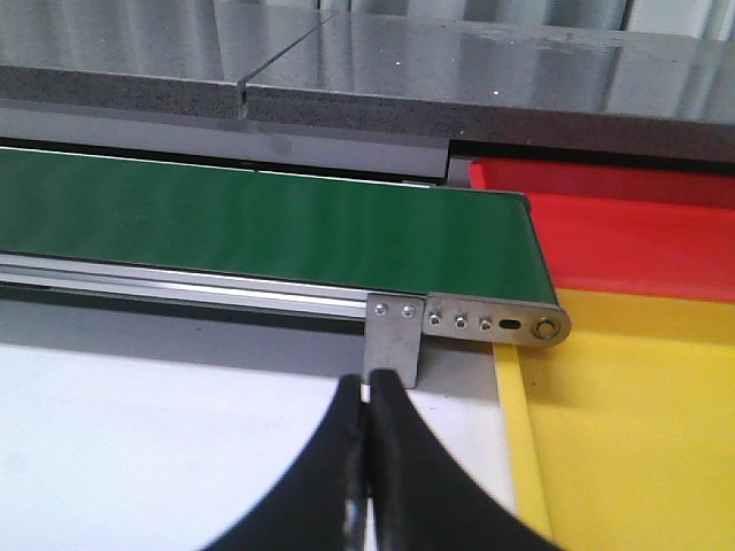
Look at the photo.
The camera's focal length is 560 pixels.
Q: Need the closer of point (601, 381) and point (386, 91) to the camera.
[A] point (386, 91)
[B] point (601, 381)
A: B
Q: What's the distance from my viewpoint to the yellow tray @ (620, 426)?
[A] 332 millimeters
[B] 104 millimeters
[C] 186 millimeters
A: A
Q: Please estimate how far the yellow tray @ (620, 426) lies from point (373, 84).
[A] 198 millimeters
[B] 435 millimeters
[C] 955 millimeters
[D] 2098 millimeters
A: B
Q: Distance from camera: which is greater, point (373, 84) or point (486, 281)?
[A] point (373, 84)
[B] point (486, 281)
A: A
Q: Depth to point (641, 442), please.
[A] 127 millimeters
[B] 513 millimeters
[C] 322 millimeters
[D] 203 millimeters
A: C
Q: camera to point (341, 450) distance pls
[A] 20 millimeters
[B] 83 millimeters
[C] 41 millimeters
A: B
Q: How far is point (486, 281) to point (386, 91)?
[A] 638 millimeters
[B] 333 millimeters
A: B
